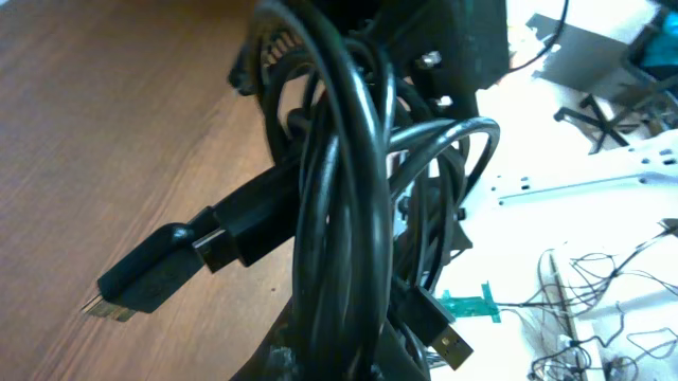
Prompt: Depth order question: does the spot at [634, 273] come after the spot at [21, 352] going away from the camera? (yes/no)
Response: Yes

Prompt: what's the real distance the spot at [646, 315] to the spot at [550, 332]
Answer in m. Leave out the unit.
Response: 0.34

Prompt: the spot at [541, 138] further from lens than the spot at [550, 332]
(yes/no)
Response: Yes

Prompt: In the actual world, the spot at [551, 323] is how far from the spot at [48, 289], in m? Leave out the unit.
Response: 1.72

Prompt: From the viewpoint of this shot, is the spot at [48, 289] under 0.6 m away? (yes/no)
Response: Yes

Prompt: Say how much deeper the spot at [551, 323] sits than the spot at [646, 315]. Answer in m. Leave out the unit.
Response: 0.20

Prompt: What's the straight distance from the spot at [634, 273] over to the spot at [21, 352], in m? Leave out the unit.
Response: 1.80

